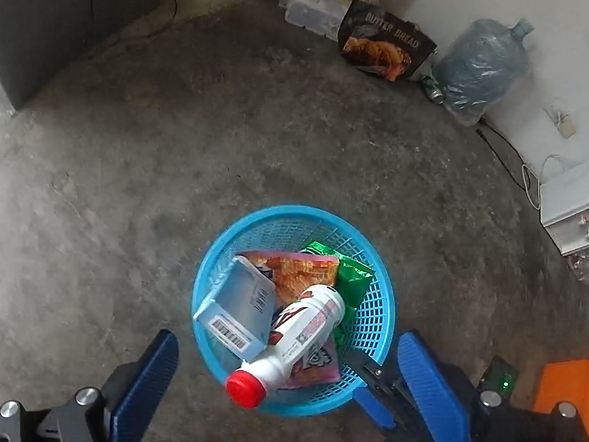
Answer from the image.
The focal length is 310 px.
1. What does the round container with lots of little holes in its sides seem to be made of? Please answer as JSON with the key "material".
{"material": "plastic"}
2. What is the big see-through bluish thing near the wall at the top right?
It is a large water jug, the kind used with water dispensers.
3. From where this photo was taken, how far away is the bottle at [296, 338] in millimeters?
336
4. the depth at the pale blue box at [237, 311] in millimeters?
315
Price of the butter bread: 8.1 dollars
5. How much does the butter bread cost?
The butter bread costs 8.1 dollars.
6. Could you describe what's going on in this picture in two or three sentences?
A round basket holding a capped bottle, a small box and some colourful packets sits on a bare grey floor, seen from above. Parts of a gripper with blue pads show along the bottom edge. In the background there are a large clear water jug, a dark bag and some cables near the wall.
